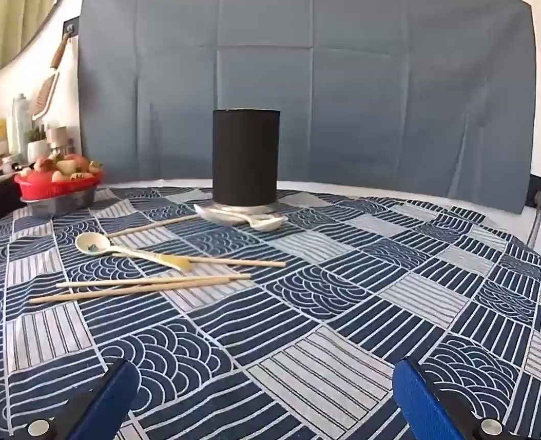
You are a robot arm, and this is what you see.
What's the distance to pixel (x=7, y=175) from the camera position?
Answer: 60.3 cm.
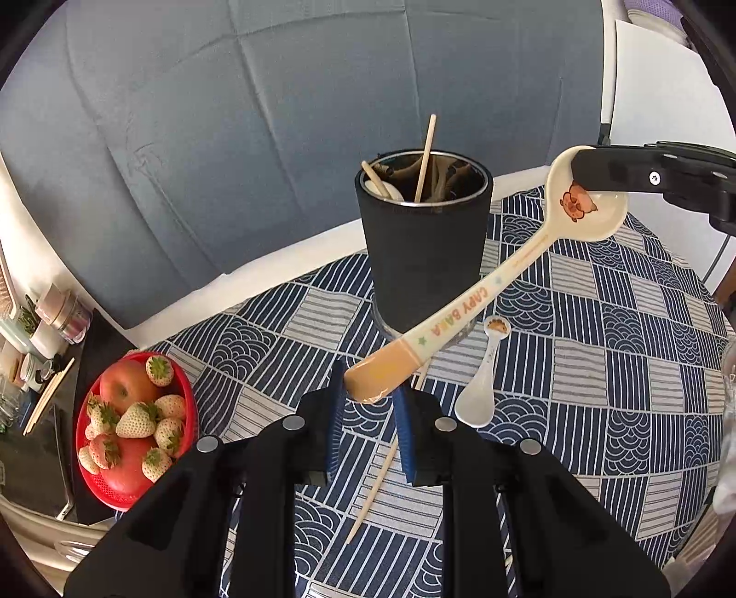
What's the distance to pixel (x=323, y=299) from the camera position?
Answer: 34.0 cm.
